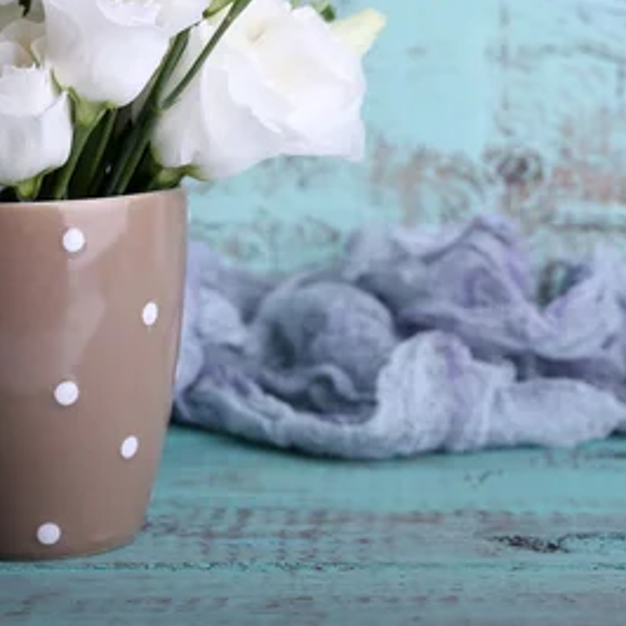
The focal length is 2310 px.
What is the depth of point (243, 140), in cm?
68.1
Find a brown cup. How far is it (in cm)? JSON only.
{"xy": [12, 363], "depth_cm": 68.3}
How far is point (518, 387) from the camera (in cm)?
86.6
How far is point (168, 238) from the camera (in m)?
0.708
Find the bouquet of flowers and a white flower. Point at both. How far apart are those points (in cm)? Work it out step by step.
Bouquet of flowers: at (81, 3), depth ≈ 63.9 cm
White flower: at (264, 95), depth ≈ 67.4 cm
Gap in the image plane ≈ 5.5 cm
Depth gap = 67.4 − 63.9 = 3.5 cm
Distance = √(gap in the image plane² + depth gap²) = √(5.5² + 3.5²) = 6.5 cm
